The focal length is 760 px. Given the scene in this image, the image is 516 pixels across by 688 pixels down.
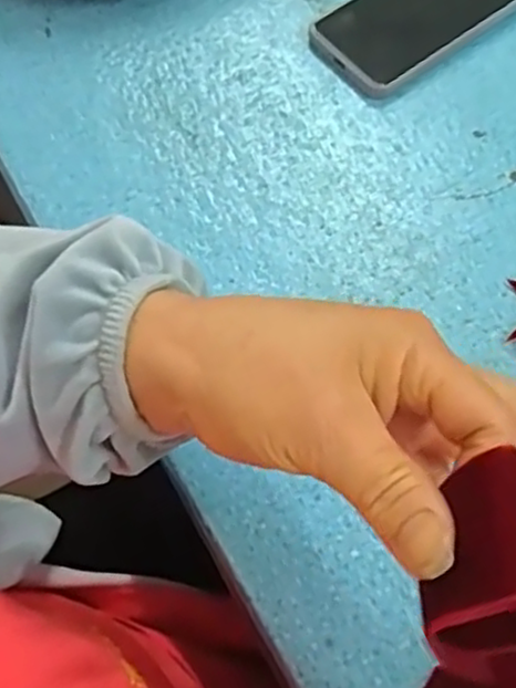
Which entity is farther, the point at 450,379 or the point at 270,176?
the point at 270,176

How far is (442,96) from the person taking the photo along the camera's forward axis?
0.481 m

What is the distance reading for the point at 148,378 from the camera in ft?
0.815

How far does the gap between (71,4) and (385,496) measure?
0.460m

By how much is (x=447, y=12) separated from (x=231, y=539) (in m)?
0.367

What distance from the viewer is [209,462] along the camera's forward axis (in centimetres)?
39.8

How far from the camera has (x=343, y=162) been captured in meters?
0.469

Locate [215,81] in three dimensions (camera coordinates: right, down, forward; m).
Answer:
(-0.028, -0.177, 0.501)

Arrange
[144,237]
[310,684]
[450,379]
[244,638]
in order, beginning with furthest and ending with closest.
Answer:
[244,638] > [310,684] > [144,237] > [450,379]

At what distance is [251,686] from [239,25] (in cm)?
42.2

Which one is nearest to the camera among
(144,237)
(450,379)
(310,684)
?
(450,379)

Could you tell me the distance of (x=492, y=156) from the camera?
0.463 meters

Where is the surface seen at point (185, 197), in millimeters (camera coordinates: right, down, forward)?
(-44, -91, 465)

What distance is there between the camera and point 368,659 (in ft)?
1.165

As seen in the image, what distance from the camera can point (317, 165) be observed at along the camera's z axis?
469mm

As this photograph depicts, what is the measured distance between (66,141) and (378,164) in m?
0.199

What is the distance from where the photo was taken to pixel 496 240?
43.8 centimetres

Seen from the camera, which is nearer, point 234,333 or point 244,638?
point 234,333

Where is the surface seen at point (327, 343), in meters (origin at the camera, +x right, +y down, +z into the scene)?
(0.021, -0.001, 0.225)

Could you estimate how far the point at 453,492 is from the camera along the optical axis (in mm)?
212

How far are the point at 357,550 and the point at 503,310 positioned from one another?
157 mm

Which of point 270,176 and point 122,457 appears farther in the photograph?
point 270,176

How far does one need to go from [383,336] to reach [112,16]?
40.6 cm
